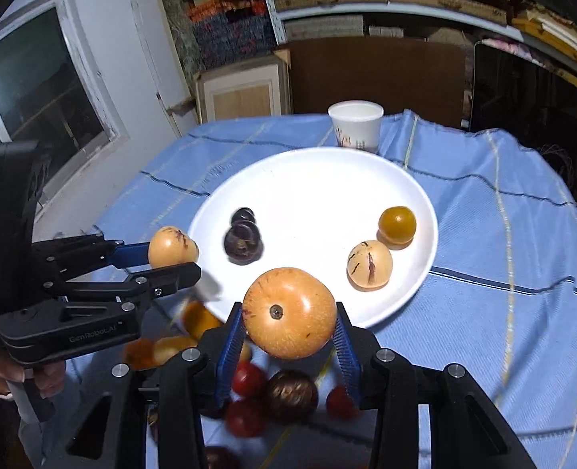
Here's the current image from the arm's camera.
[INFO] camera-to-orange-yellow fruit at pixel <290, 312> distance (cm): 9.5
